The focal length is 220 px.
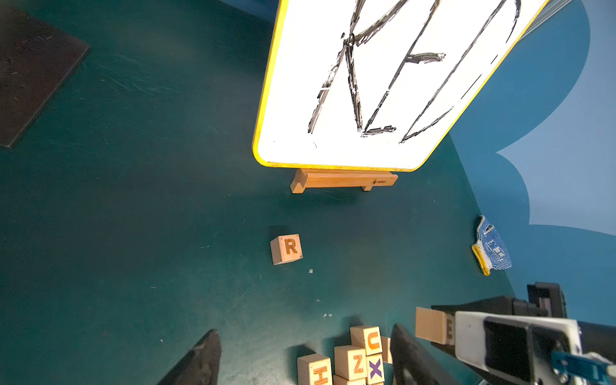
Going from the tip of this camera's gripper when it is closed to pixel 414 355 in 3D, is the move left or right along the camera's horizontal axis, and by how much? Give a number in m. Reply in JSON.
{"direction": "right", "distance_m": 0.038}

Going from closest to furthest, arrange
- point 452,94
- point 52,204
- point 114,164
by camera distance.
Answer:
point 52,204
point 114,164
point 452,94

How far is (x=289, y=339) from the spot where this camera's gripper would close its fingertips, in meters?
0.20

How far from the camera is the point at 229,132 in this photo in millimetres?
301

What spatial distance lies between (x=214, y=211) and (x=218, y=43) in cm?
25.5

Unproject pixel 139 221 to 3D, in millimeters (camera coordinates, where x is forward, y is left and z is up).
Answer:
(222, 170, -15)

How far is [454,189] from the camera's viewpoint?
57.9 cm

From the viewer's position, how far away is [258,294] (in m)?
0.26

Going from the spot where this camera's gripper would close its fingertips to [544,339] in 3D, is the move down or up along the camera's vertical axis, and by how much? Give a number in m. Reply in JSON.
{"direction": "down", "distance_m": 0.019}

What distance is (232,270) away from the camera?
0.25 meters

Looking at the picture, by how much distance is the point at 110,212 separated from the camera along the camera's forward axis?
8.38 inches

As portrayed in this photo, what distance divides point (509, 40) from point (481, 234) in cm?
42.1

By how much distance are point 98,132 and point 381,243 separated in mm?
410

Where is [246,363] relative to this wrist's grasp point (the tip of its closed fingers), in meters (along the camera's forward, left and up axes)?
(0.137, 0.062, -0.108)

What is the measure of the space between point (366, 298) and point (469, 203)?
468mm

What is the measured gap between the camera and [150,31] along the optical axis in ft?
0.94

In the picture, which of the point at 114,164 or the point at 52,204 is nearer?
the point at 52,204

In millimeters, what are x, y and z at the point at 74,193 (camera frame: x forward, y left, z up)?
(204, 217, 11)

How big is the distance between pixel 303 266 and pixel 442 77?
11.68 inches

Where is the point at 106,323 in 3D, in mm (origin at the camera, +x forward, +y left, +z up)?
(190, 174, -97)

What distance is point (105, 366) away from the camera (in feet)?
0.60

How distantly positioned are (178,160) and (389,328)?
374mm

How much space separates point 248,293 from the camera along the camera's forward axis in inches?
9.97

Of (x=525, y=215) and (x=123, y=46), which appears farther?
(x=525, y=215)

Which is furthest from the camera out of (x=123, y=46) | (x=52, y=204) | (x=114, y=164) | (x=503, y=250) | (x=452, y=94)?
(x=503, y=250)

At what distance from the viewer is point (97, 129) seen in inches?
8.94
